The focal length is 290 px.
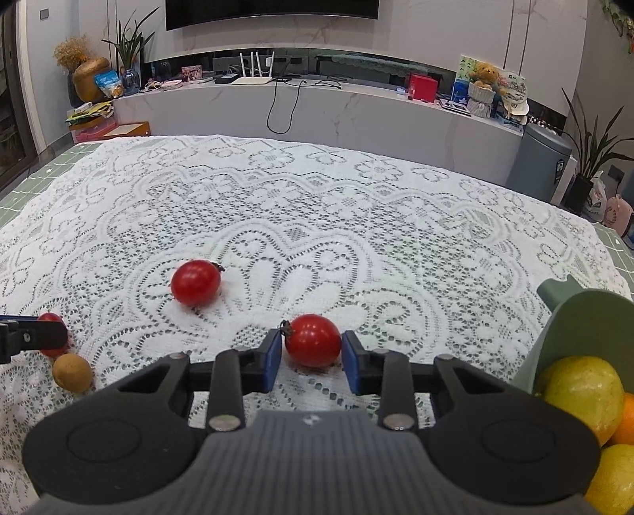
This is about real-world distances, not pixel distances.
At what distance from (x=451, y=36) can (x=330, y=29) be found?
0.630m

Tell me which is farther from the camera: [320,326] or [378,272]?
[378,272]

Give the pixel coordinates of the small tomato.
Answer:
(49, 318)

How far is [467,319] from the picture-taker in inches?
7.63

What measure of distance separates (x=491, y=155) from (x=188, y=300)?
1.495m

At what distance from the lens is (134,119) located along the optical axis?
4.851 feet

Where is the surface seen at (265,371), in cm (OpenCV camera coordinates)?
(-1.6, 3.6, 9.7)

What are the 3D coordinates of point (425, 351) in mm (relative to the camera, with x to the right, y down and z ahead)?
(72, 54, 175)

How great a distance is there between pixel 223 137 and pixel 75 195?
244mm

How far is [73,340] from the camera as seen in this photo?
161 millimetres

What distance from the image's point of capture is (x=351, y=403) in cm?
15.1

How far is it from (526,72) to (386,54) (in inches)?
31.11

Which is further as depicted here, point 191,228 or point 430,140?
point 430,140

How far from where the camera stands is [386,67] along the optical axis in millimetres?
1289

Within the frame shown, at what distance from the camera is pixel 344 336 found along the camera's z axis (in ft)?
0.435

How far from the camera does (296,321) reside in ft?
0.525

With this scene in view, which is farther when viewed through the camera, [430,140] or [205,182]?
[430,140]

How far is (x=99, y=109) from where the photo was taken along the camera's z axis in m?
1.326
